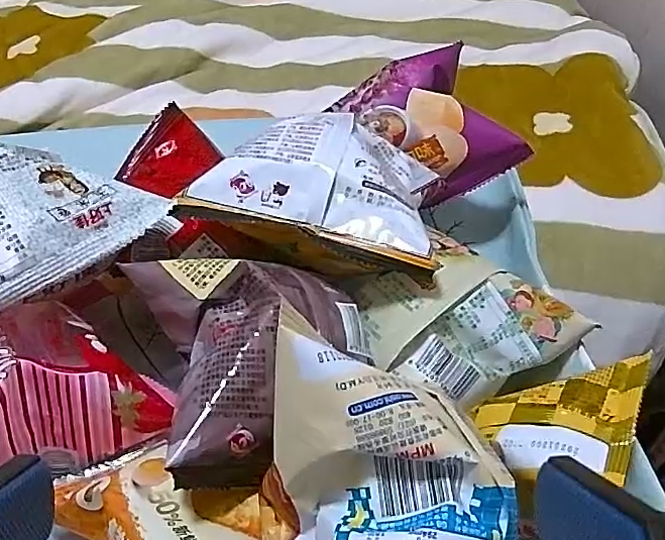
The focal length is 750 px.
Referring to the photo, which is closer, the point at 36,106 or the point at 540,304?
the point at 540,304

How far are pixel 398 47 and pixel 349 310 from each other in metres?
0.726

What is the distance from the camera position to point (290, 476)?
0.743 feet

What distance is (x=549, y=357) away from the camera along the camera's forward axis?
0.338 m

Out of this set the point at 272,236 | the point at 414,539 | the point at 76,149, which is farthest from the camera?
the point at 76,149

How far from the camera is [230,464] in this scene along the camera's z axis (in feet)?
0.868

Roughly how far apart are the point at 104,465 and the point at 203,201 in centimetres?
12.5

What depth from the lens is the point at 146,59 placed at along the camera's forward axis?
0.893 m

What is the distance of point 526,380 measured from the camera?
34.4cm

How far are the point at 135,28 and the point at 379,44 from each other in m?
0.326

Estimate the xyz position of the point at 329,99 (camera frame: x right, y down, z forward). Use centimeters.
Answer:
(-0.3, -20.3, 88.2)

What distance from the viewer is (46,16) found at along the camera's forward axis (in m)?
0.982

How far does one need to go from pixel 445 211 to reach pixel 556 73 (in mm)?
525

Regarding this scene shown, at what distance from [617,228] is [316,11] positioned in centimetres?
52.4

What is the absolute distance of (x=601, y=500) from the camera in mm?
106

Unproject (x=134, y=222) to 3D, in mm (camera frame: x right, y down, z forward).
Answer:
(-87, -21, 326)

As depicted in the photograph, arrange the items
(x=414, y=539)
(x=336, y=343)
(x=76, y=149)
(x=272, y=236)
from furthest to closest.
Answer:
(x=76, y=149), (x=272, y=236), (x=336, y=343), (x=414, y=539)

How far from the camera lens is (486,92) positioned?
90.0 centimetres

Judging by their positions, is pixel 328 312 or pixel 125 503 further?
pixel 328 312

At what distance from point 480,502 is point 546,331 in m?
0.135

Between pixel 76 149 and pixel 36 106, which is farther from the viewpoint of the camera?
pixel 36 106

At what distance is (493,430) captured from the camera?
28.1 centimetres

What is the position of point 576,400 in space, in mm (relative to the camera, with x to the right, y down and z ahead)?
(97, 51, 284)
